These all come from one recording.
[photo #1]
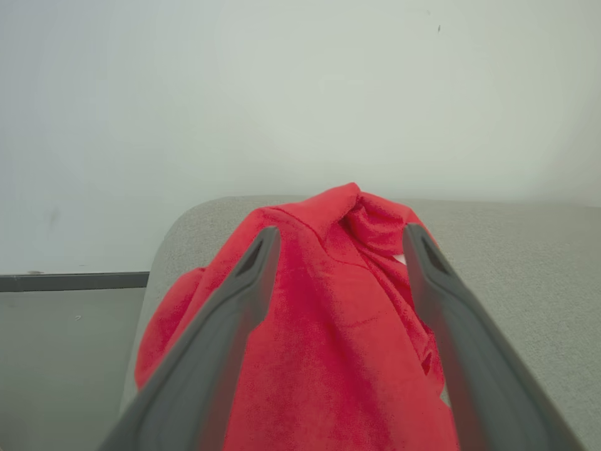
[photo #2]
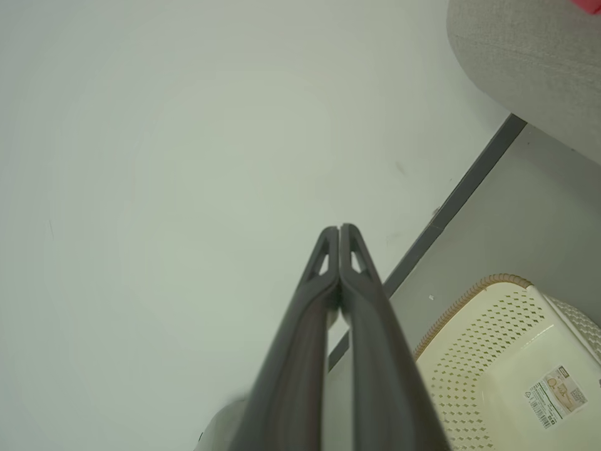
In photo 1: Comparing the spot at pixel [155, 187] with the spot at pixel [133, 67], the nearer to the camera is the spot at pixel [133, 67].
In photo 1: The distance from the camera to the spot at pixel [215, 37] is 40 cm.
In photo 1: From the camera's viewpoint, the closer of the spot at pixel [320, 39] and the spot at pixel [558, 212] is the spot at pixel [320, 39].
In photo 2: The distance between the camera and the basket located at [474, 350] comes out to 48 cm.
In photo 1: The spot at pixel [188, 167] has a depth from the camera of 53 cm.
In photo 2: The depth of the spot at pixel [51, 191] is 60 cm.
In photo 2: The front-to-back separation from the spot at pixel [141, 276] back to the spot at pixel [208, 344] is 20 cm.
